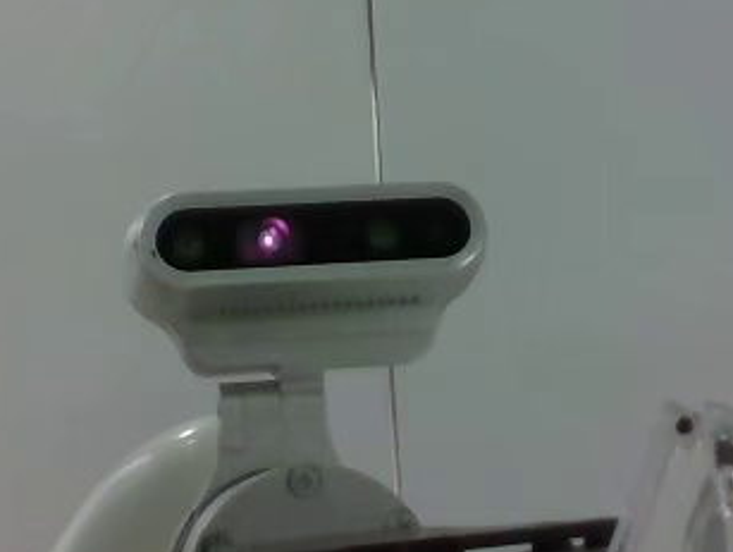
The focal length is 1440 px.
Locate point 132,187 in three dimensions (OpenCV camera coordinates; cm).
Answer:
(-14.2, -5.3, 87.1)

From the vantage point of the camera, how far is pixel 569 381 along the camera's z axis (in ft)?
2.863

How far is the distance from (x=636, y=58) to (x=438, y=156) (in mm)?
151

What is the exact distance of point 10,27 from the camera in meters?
0.891

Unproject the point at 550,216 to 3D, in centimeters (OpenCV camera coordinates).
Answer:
(11.4, -3.7, 89.8)

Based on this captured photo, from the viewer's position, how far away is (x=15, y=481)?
81.6cm

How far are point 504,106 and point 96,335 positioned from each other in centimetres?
29.3

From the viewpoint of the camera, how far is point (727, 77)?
3.082 ft

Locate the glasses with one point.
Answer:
(719, 546)

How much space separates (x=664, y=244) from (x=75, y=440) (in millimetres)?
376

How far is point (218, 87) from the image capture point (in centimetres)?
89.6

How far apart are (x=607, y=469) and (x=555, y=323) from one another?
0.091m

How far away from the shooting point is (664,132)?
0.923m

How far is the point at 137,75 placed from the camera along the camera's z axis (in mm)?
891

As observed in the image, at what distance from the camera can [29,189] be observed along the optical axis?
0.864 m
